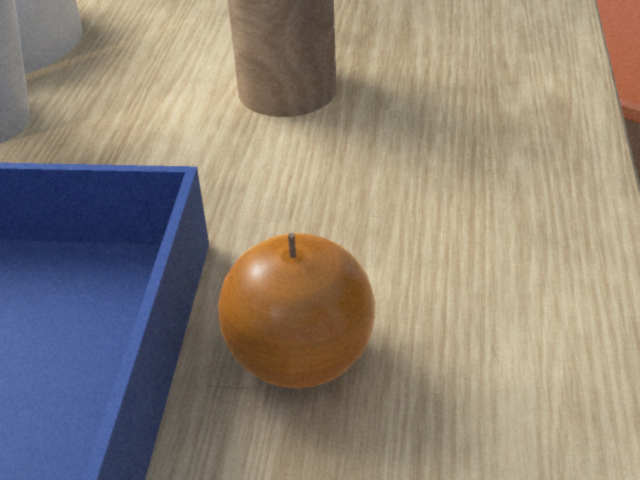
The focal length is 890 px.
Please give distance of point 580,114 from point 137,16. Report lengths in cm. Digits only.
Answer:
30.2
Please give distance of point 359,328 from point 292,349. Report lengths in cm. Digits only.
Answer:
2.7
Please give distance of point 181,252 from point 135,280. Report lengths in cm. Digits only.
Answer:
4.3
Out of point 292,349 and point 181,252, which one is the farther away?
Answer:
point 181,252
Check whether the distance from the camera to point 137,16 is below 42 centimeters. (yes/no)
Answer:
no
